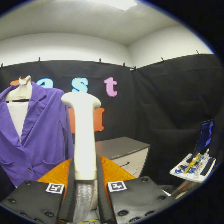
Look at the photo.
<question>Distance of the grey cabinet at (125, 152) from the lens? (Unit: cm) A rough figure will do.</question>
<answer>The range from the camera to the grey cabinet at (125, 152) is 62 cm.</answer>
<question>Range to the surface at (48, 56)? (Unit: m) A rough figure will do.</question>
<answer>The range from the camera to the surface at (48, 56) is 1.06 m.</answer>
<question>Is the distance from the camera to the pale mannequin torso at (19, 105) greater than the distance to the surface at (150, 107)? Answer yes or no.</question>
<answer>no</answer>
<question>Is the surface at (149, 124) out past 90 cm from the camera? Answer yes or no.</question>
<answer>yes</answer>
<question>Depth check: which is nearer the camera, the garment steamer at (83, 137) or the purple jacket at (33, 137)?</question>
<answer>Looking at the garment steamer at (83, 137) and the purple jacket at (33, 137), what sits nearer the lens is the garment steamer.</answer>
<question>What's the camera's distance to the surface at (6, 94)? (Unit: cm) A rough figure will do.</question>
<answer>The surface at (6, 94) is at a depth of 30 cm.</answer>
